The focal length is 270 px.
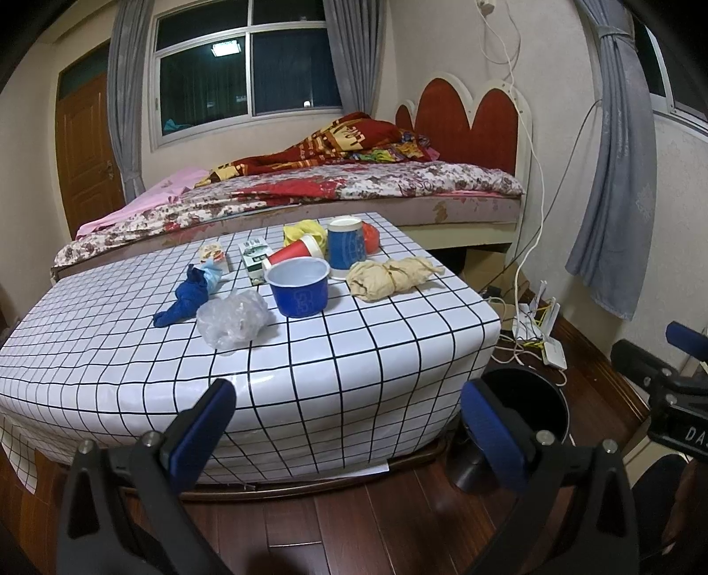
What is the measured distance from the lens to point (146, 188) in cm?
164.6

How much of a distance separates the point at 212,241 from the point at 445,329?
59.9 cm

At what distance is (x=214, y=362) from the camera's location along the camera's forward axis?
0.273 m

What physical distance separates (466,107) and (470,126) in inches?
4.55

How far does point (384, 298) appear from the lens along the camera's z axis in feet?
1.175

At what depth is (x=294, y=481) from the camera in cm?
43.5

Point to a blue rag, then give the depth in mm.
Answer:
(188, 297), 339 mm

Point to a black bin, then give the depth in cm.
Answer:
(527, 398), 47.4 cm

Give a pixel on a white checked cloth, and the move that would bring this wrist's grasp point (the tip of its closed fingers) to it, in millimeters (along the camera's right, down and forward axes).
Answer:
[133,354], offset (-288, 37, 149)

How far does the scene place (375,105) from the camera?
179.2 cm

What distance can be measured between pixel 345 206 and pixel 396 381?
60.5 centimetres

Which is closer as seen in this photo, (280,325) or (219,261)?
(280,325)

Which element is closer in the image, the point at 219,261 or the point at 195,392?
the point at 195,392

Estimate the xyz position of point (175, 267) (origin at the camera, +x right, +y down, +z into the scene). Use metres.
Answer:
(-0.380, -0.075, 0.515)

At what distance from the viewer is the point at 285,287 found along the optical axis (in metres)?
0.306

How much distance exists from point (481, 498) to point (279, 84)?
102.97 inches

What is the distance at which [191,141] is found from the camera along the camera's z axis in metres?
1.614

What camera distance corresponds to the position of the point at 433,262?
1.436 ft

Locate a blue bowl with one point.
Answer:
(299, 285)

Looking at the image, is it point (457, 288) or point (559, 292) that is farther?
point (559, 292)

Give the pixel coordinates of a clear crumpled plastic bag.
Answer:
(232, 320)

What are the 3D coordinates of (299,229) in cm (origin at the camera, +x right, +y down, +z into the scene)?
(-8.3, -12.8, 46.6)

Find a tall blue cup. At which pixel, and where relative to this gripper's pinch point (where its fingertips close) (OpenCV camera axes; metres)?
[346,248], offset (0.001, -0.111, 0.254)
